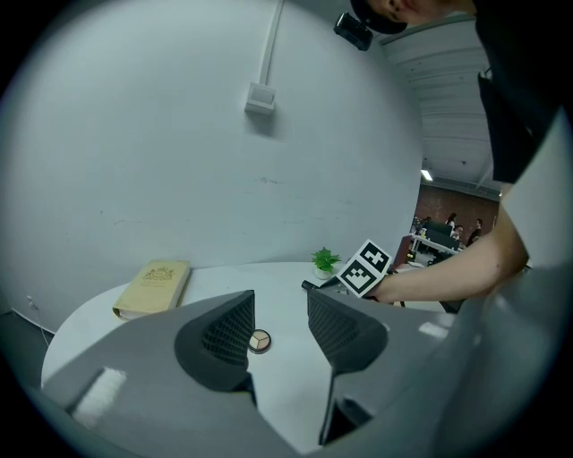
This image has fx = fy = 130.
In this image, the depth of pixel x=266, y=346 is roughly 0.21 m.
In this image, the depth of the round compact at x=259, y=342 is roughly 0.22 m.
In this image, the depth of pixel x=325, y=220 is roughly 0.62 m.
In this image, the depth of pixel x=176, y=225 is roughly 0.37 m.
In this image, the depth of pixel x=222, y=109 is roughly 0.32 m.
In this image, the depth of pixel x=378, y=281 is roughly 0.19 m.
